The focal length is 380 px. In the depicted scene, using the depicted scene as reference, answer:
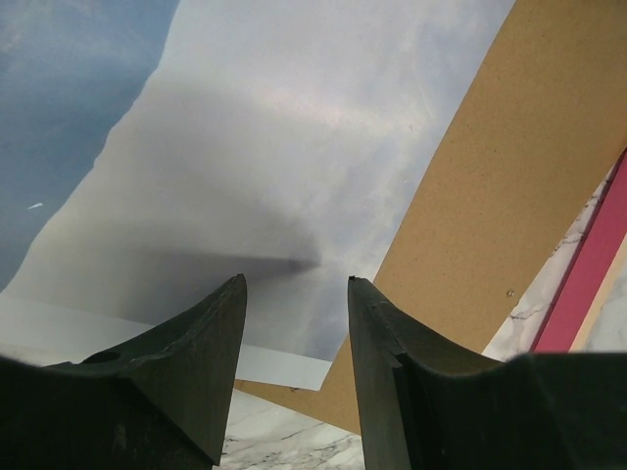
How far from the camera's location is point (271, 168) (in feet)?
0.481

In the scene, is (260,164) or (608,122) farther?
(608,122)

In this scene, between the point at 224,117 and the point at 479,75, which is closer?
the point at 224,117

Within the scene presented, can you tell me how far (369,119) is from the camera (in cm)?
15.7

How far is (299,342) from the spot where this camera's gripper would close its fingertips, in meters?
0.040

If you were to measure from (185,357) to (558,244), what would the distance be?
0.251 m

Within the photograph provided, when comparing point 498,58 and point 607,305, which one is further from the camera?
point 607,305

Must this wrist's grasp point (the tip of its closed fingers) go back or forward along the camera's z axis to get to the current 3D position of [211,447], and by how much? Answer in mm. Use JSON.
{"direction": "back", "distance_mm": 52}

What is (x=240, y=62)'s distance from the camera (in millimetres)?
131

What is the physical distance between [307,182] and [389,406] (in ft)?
0.321

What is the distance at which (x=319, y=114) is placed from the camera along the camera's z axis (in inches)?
5.83

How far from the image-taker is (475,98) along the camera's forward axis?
17.7cm

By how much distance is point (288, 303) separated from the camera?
167mm

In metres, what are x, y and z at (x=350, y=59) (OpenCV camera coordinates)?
(0.013, -0.069, 0.147)

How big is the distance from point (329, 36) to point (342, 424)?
190 mm

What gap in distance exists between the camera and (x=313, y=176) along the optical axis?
0.154 metres

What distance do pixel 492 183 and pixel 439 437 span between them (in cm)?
17.0

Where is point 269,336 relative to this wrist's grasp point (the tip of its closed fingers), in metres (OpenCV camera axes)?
(-0.014, 0.024, 0.020)

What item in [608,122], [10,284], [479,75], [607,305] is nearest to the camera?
[10,284]

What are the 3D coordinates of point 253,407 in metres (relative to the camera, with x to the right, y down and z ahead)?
(-0.030, 0.080, 0.181)

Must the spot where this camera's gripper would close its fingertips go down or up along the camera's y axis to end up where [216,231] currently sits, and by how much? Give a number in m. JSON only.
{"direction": "up", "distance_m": 0.022}

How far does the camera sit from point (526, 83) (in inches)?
7.37

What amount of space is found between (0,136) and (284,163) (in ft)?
0.289

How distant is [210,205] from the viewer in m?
0.141

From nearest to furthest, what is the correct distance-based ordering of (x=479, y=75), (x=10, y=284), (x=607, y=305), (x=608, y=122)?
(x=10, y=284)
(x=479, y=75)
(x=608, y=122)
(x=607, y=305)

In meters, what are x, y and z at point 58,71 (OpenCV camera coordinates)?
(-0.076, -0.049, 0.111)

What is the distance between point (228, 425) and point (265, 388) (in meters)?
0.024
